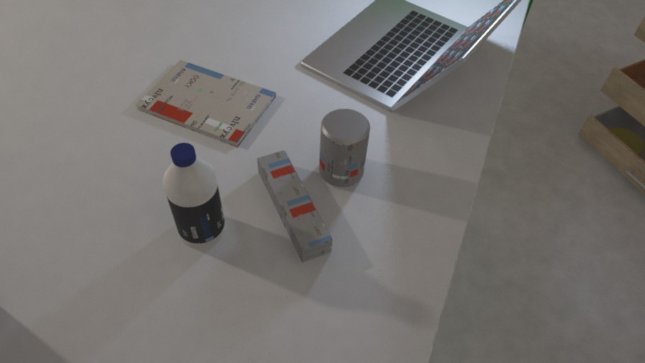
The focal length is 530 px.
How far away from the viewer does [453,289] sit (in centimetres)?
171.7

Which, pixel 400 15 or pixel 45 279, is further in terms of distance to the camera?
pixel 400 15

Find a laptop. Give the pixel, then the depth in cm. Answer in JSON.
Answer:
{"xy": [399, 50], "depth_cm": 106.9}

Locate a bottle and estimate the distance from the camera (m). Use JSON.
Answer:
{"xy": [194, 198], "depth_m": 0.688}

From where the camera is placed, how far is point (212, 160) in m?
0.889

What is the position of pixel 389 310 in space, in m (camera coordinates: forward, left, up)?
(0.732, -0.092, -0.176)

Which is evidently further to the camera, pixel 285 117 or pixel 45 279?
pixel 285 117

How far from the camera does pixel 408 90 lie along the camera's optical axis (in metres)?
0.975

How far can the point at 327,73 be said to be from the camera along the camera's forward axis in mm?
1018

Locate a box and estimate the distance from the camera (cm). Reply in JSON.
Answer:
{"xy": [294, 206], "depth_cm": 79.1}

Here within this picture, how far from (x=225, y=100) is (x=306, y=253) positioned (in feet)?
1.168

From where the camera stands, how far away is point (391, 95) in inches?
38.75

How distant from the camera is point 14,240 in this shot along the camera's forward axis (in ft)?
2.559

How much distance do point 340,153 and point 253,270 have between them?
0.214m

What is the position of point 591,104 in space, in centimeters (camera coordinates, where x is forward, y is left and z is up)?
(228.9, -115.2, 32.9)

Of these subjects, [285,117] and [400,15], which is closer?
[285,117]

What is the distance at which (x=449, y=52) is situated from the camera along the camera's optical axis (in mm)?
982

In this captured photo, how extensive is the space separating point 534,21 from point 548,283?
4.861 ft

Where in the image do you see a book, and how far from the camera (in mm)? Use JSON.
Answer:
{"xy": [207, 102], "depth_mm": 957}

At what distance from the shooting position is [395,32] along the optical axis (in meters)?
1.104

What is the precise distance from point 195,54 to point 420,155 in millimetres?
490
